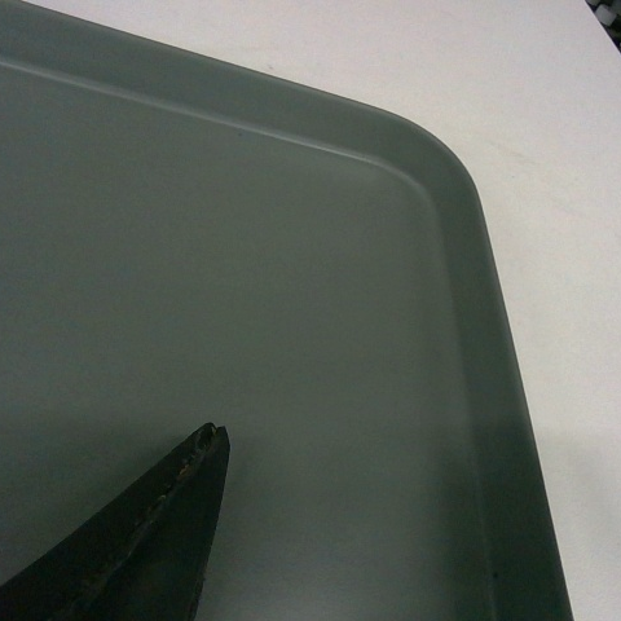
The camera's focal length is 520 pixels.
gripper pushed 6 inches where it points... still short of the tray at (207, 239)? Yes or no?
no
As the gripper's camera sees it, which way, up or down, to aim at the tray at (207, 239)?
up
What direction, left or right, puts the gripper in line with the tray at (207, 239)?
left
